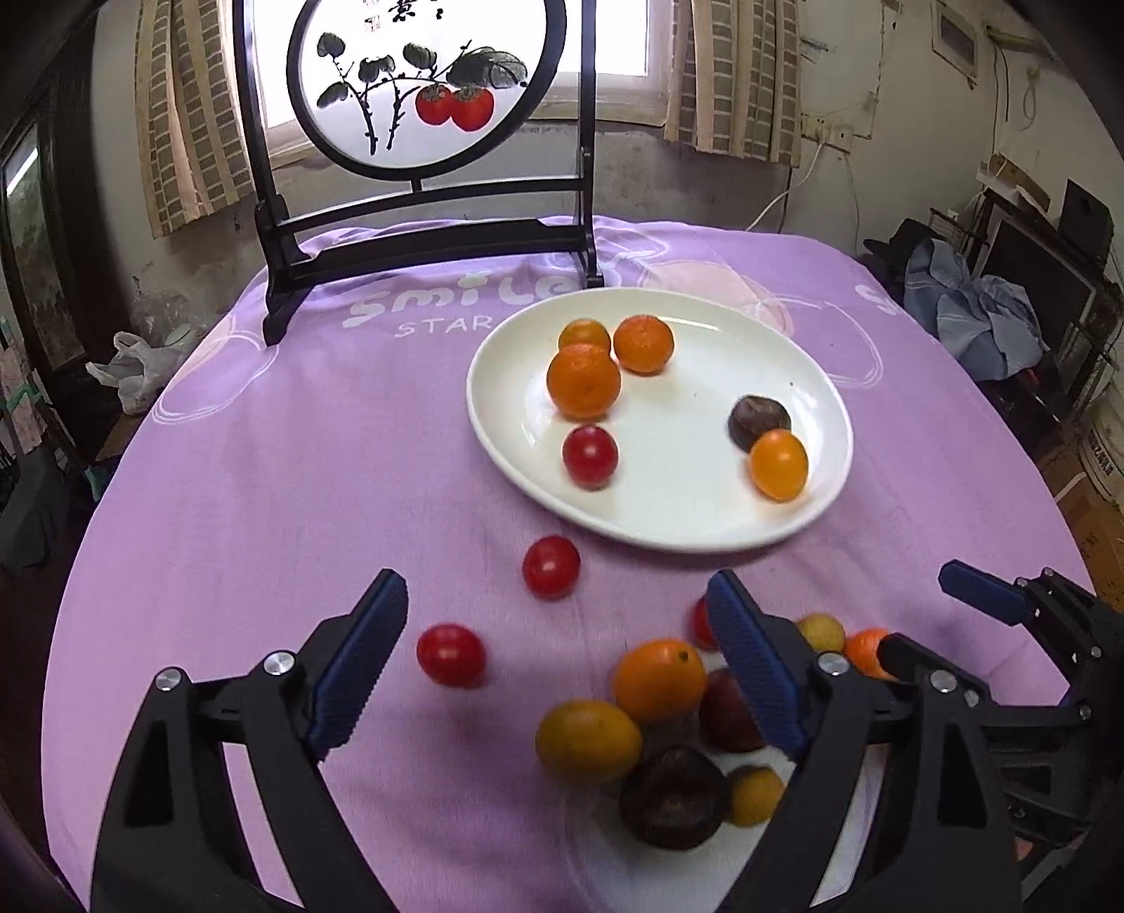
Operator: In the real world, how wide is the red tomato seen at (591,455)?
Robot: 31 mm
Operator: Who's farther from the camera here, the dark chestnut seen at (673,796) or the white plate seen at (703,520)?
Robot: the white plate
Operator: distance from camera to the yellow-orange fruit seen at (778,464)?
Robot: 216 mm
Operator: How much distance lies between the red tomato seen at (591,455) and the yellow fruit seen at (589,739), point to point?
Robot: 138 mm
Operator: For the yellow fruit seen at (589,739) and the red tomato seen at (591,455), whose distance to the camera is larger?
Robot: the red tomato
